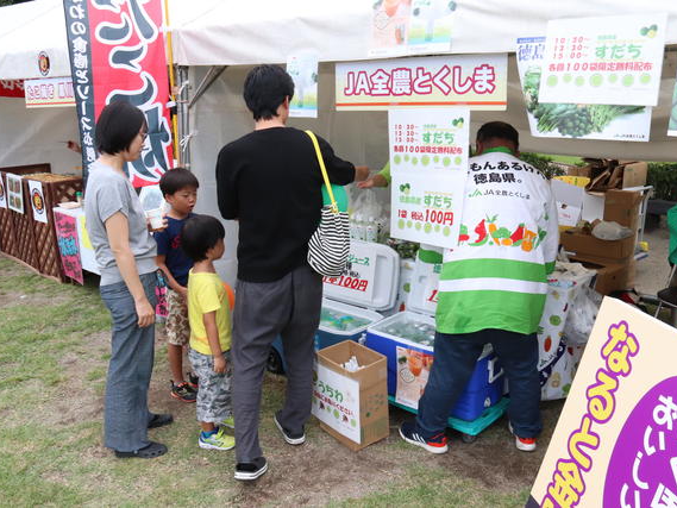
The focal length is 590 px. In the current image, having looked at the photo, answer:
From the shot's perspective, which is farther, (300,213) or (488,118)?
(488,118)

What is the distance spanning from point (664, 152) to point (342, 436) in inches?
116

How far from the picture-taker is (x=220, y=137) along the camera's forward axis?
4.39m

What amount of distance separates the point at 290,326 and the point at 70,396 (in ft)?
5.99

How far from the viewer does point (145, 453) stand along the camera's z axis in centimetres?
309

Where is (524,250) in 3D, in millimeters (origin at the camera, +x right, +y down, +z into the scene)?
(855, -16, 2724)

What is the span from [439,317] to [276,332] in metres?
0.78

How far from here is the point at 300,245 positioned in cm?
267

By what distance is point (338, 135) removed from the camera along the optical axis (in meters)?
5.68

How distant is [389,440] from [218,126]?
253cm

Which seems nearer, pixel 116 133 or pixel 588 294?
pixel 116 133

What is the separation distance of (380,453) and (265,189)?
1508 mm

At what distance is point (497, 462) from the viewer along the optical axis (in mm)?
3002

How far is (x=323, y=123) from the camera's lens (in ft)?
18.2

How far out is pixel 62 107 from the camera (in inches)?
294

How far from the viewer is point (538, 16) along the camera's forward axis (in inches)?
89.5

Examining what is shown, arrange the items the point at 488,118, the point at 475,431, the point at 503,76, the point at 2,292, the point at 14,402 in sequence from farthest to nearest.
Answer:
1. the point at 2,292
2. the point at 488,118
3. the point at 14,402
4. the point at 475,431
5. the point at 503,76

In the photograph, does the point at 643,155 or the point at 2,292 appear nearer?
the point at 643,155

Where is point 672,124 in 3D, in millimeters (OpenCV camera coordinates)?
(1121, -435, 1974)

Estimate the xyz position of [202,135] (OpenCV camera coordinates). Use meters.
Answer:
(-0.97, -0.85, 4.27)

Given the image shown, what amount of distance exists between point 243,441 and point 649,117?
218cm

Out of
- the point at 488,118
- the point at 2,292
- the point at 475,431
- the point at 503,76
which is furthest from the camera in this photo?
the point at 2,292

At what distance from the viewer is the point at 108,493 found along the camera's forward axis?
111 inches
